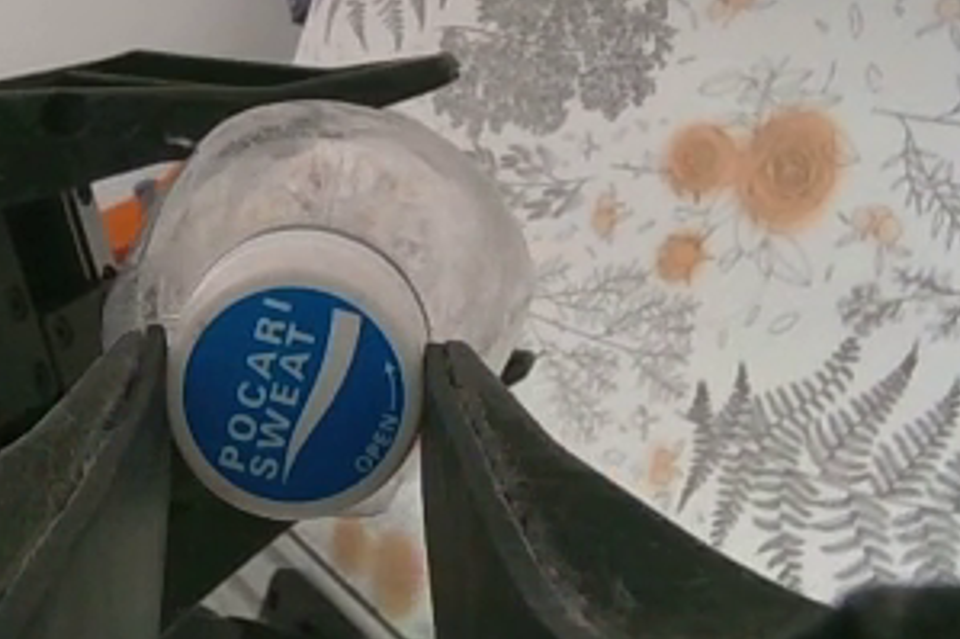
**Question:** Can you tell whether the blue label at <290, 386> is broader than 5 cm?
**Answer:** no

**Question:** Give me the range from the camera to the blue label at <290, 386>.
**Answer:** About 13.7 cm from the camera.

